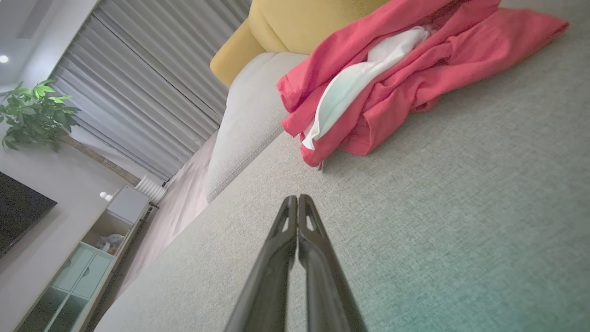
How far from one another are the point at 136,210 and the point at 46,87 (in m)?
1.762

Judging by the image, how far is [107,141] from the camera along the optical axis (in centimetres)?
339.0

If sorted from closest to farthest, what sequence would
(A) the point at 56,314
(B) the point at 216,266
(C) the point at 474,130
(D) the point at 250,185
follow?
(C) the point at 474,130 < (B) the point at 216,266 < (D) the point at 250,185 < (A) the point at 56,314

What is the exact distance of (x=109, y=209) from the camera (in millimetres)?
2345

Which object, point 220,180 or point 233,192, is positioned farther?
point 220,180

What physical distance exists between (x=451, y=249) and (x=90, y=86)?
4.330m

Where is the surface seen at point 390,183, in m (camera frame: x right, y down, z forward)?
(0.072, 0.000, 0.172)

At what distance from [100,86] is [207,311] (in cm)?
411.3

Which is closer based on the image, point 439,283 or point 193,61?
point 439,283

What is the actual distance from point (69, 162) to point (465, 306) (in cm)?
390.8

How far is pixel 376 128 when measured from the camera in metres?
0.178

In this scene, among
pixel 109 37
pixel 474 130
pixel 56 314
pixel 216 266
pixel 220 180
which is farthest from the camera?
pixel 109 37

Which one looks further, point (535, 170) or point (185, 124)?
point (185, 124)

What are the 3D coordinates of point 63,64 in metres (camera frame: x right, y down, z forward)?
(-3.060, -1.587, 2.825)

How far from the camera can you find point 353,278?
0.486 feet

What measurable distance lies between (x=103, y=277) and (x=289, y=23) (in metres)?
2.369

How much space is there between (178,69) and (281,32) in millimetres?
2598

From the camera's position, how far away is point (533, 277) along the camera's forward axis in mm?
96

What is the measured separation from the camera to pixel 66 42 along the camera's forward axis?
8.810 feet

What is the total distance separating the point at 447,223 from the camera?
131mm

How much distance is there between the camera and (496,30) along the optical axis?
0.149 metres

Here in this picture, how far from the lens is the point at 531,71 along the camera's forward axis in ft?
0.487

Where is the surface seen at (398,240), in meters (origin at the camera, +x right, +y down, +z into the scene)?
(0.066, 0.036, 0.144)
